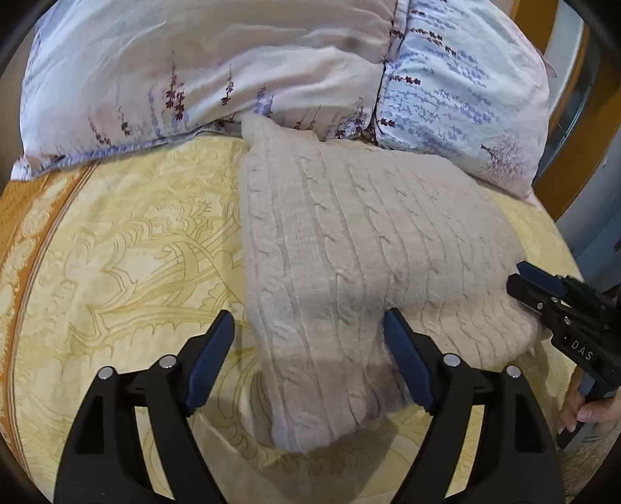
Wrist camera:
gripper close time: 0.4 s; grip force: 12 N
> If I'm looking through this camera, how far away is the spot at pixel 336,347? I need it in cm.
9.0
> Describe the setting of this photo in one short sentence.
It is a bed with a patterned yellow cover and floral pillows.
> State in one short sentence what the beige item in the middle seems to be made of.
It seems to be made of cable-knit fabric.
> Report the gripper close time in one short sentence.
The gripper close time is 0.4 s.
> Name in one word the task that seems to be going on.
Folding
